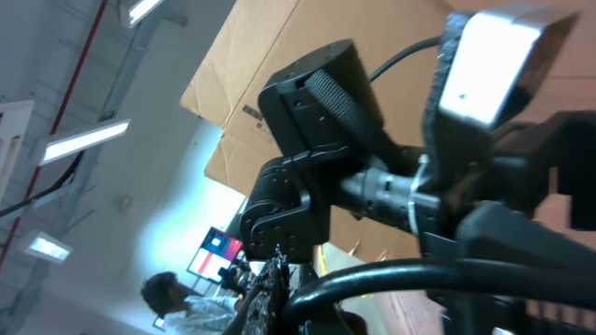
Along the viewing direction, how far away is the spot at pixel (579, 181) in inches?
6.4 inches
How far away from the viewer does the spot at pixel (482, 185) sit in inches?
5.8 inches
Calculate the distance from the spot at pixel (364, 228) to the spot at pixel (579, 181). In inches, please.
34.1 inches
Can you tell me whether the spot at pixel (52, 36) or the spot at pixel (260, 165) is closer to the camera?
The spot at pixel (260, 165)
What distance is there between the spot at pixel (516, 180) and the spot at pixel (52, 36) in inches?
167.4 inches
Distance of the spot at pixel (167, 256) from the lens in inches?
166.3 inches
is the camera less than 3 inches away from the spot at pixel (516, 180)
No
